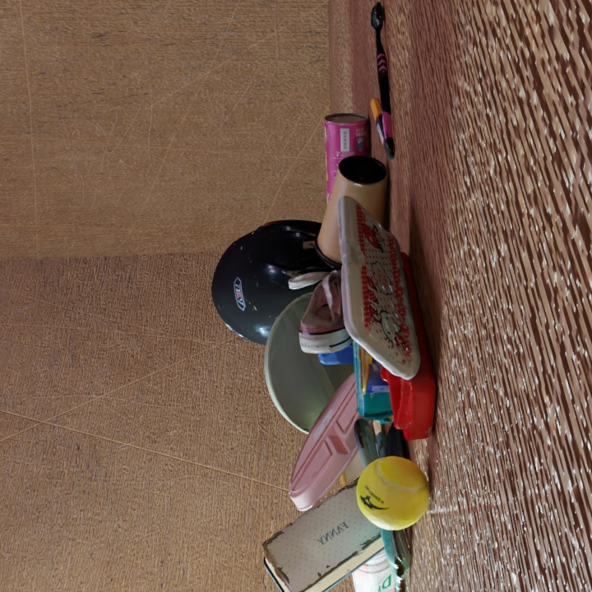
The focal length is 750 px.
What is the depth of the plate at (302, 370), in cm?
120.1
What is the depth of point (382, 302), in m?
0.640
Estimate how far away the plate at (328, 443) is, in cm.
105.5
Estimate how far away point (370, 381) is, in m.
0.886
